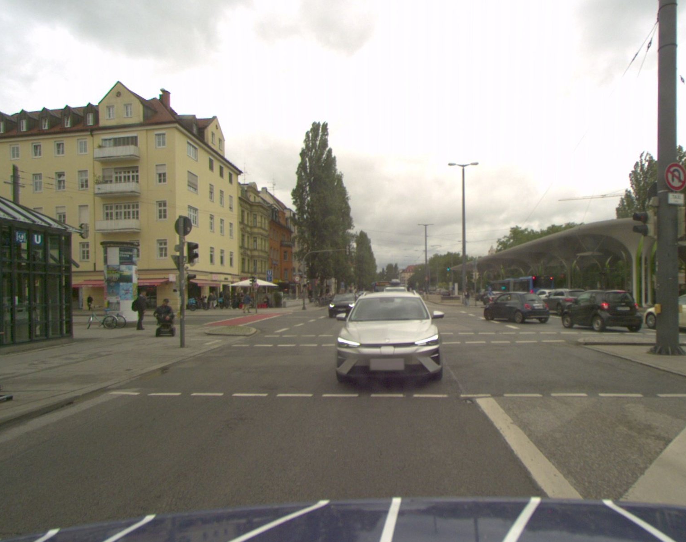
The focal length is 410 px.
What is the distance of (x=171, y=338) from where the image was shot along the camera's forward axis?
638 inches

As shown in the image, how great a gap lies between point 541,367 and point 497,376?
1.30 m

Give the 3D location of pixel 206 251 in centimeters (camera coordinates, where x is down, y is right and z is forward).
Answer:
(-204, -1432, 4721)

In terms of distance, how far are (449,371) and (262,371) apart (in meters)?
4.03

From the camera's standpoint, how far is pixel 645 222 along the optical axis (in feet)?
26.2

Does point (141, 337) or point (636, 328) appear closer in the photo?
point (636, 328)

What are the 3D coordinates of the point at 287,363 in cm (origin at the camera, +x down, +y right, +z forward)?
(222, -124, 1001)

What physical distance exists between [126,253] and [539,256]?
49.9 meters

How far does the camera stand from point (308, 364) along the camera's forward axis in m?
9.73

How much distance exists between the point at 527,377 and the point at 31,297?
43.1ft

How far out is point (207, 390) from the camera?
25.0 feet

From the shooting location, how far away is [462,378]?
24.1ft

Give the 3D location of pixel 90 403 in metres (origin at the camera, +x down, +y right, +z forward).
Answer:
(2.15, -3.98, 7.13)

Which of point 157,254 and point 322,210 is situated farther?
point 322,210

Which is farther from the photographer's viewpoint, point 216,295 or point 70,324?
point 216,295

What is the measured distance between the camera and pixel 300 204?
6869 centimetres

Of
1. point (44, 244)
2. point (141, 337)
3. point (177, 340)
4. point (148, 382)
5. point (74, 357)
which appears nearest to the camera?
point (148, 382)

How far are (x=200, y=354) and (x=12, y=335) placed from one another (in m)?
4.59

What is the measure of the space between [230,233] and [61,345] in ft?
136

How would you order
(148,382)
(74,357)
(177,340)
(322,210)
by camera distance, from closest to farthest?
(148,382), (74,357), (177,340), (322,210)

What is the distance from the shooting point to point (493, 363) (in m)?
8.61

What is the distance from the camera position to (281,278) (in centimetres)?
7671

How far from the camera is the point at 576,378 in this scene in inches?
268
